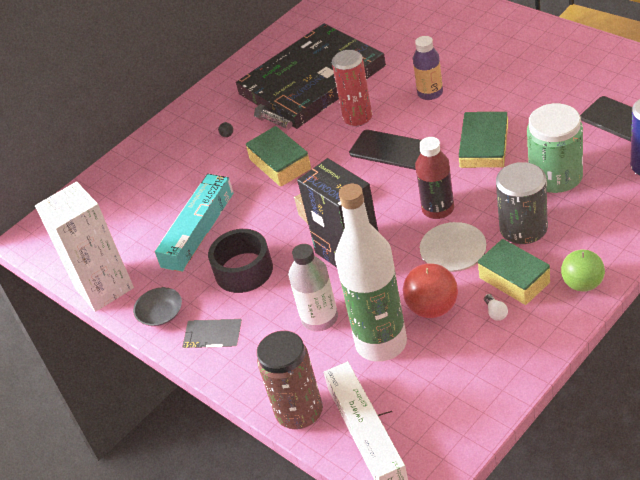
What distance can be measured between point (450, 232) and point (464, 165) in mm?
152

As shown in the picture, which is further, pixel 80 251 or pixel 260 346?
pixel 80 251

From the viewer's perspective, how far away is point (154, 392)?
2416 mm

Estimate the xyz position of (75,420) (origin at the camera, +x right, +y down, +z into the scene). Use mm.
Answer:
(-498, 368, 2262)

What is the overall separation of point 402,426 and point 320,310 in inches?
8.57

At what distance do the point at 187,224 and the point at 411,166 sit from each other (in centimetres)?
38.5

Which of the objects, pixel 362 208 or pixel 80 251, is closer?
pixel 362 208

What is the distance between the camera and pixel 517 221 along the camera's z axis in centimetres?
166.5

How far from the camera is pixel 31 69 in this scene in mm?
1834

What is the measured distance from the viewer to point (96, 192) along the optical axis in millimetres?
1961

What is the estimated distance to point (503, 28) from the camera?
2.096m

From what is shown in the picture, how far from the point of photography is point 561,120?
67.02 inches

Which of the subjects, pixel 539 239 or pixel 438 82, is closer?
pixel 539 239

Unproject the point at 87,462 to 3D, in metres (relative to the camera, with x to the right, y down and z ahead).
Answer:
(-0.496, 0.474, 2.366)

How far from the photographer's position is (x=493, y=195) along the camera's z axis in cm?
178.9

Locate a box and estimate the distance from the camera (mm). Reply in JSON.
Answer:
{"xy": [305, 75], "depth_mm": 2046}

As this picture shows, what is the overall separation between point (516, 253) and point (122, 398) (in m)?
1.045

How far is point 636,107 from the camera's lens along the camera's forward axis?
169.5 cm
